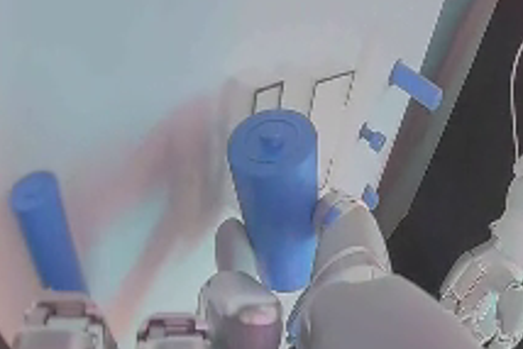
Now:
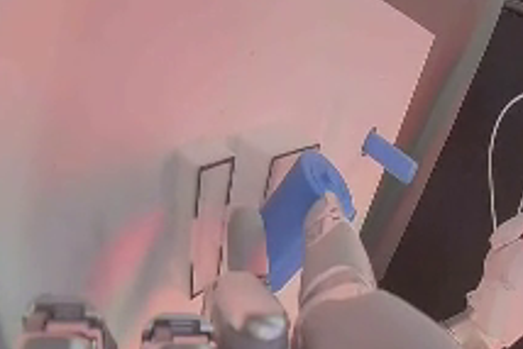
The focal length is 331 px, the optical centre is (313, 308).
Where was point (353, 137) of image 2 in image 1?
[381, 67]
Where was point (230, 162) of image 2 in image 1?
[280, 86]
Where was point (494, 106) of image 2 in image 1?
[516, 35]
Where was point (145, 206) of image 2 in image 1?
[205, 129]
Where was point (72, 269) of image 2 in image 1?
[142, 188]
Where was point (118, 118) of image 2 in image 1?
[185, 50]
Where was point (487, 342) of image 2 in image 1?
[511, 270]
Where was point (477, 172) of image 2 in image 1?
[500, 102]
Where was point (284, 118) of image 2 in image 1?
[321, 48]
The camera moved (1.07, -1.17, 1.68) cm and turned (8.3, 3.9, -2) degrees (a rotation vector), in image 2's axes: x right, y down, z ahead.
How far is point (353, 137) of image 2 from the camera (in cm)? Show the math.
Match in image 1: (381, 67)
Lens distortion: too large to triangulate
Depth by eye ≈ 22.6 cm
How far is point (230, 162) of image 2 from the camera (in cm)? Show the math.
Match in image 1: (280, 86)
Lens distortion: too large to triangulate
Depth by eye ≈ 12.1 cm
